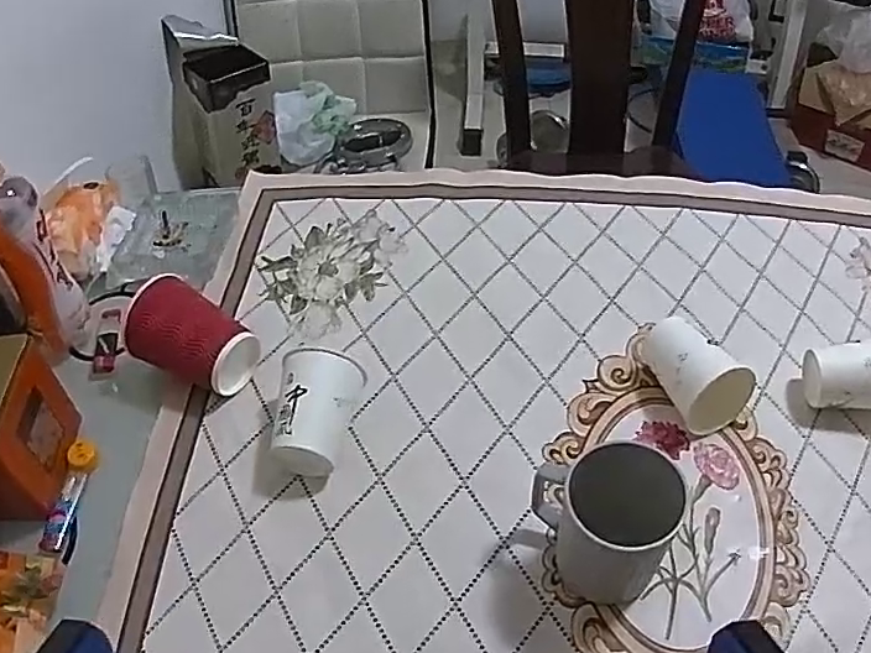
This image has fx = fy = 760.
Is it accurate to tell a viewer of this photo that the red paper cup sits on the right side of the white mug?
No.
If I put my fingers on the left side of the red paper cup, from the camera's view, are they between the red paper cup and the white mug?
No.
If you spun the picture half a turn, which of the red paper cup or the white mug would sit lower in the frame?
The red paper cup.
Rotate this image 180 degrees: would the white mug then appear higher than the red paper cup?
Yes.
